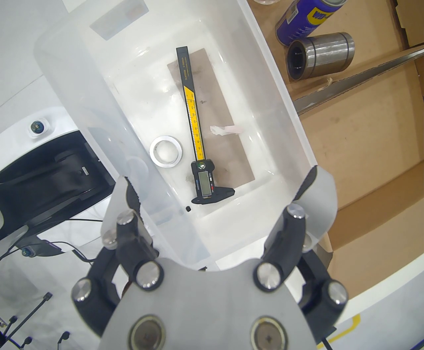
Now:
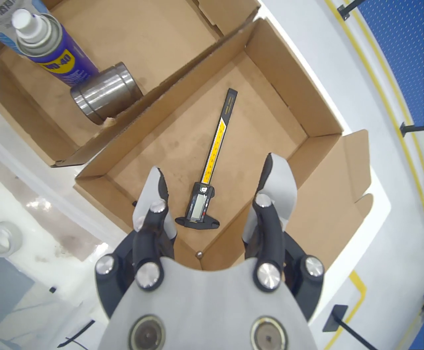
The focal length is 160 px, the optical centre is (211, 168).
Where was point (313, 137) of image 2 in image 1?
out of view
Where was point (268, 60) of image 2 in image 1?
out of view
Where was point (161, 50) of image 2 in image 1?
[357, 30]
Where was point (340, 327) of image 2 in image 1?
[319, 344]
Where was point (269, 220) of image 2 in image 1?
on the gripper
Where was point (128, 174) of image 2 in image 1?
hidden
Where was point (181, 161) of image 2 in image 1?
[333, 137]
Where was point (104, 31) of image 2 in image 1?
out of view
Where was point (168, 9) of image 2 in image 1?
out of view
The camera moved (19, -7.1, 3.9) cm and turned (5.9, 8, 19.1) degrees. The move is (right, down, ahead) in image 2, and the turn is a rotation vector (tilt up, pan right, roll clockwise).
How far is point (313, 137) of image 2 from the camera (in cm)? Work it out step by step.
In image 1: out of view, so can't triangulate
Estimated depth ≈ 29.5 cm
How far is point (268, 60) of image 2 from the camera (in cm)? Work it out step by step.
In image 1: out of view, so can't triangulate
Estimated depth ≈ 24.6 cm
